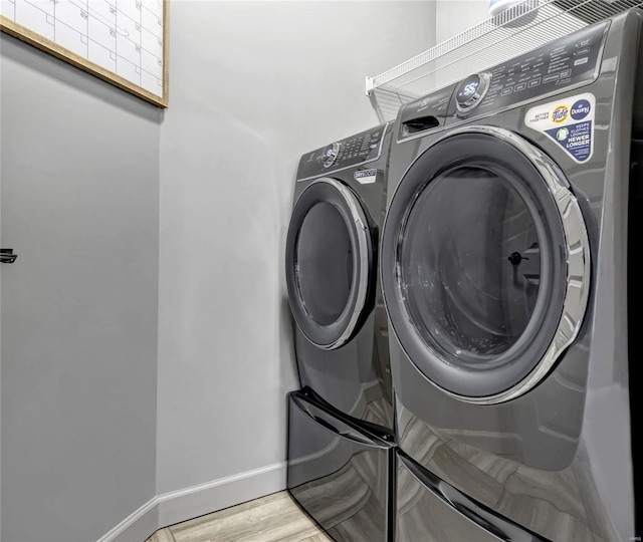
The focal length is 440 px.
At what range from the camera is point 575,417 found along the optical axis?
778mm

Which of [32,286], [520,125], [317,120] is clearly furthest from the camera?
[317,120]

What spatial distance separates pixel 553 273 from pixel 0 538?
131 cm

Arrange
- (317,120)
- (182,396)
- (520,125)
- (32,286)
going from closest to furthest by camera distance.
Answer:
1. (520,125)
2. (32,286)
3. (182,396)
4. (317,120)

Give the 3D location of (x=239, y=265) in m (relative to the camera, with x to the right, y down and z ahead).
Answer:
(-0.31, -0.02, 1.64)

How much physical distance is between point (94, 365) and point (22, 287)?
0.99ft

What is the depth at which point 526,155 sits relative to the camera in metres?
0.81

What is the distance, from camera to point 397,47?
2129mm

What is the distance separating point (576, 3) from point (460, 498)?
1469mm

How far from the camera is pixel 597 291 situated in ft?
2.42

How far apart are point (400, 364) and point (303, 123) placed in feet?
3.66

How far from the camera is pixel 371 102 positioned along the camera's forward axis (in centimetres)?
203

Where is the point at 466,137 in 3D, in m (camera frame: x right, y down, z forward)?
(0.31, -0.29, 0.93)

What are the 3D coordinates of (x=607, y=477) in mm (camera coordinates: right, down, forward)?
(495, 358, 758)

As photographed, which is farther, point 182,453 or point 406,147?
point 182,453

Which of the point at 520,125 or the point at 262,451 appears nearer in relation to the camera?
the point at 520,125

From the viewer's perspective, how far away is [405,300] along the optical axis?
110 centimetres

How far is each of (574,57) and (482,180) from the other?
272mm

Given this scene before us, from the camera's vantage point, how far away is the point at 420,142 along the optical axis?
3.60ft

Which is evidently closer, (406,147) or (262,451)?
(406,147)

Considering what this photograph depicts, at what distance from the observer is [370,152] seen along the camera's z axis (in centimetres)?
137

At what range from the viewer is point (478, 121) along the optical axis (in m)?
0.95

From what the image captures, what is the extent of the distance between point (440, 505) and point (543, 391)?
42cm
